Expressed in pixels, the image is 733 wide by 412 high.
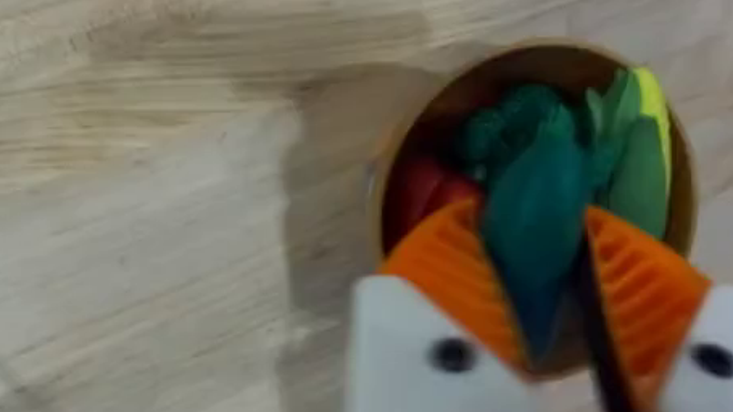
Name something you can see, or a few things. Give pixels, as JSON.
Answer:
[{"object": "bucket", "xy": [414, 124]}, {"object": "vegetable", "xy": [535, 214]}]

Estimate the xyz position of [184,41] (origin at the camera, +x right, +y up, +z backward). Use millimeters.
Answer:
(-95, 86, -313)

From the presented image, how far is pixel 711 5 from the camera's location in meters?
0.366

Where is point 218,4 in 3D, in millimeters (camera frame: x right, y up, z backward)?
(-78, 107, -316)

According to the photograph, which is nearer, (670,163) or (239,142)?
(670,163)

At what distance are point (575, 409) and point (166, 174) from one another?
271 millimetres

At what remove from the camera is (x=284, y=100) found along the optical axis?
0.321 m

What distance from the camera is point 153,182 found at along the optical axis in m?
0.309

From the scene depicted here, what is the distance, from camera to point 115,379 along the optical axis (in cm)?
30.3

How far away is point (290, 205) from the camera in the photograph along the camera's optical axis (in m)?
0.320

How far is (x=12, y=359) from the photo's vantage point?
29.5 centimetres

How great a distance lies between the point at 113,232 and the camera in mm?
305

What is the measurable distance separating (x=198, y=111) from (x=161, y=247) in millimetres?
74

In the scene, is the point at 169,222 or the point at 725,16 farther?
the point at 725,16

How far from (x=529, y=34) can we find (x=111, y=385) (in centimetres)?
30.1

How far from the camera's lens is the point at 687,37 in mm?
363

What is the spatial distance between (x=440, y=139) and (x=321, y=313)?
0.120 m

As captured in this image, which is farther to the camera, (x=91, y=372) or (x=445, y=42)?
(x=445, y=42)
